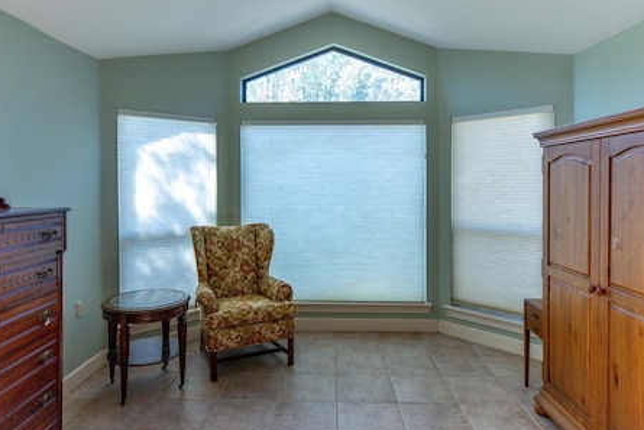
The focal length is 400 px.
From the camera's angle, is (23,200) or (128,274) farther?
(128,274)

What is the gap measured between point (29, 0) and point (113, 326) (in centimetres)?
203

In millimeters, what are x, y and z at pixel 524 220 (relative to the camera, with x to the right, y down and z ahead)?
(1652, 39, 3239)

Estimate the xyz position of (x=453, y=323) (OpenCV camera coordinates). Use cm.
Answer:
(121, 98, 371)

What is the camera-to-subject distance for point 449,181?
3637mm

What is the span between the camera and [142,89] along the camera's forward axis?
3280mm

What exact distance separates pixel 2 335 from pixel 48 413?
530 mm

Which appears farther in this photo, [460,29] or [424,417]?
[460,29]

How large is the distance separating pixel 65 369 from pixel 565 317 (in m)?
3.16

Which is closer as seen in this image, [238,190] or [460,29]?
[460,29]

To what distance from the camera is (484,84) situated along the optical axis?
342cm

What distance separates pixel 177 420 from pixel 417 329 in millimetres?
2197

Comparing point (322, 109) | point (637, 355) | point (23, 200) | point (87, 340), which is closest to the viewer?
point (637, 355)

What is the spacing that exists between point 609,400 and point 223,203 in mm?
3076

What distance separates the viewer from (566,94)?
318 cm

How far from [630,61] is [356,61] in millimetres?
2141

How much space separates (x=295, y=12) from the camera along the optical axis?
3.35 metres

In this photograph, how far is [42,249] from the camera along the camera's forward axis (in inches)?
72.9

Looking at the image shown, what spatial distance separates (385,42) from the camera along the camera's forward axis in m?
3.65

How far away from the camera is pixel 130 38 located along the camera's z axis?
291cm

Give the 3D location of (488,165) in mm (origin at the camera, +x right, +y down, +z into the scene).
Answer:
(1432, -430, 3395)

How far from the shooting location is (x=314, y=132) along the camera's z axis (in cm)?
372

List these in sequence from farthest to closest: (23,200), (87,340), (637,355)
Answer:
(87,340) → (23,200) → (637,355)
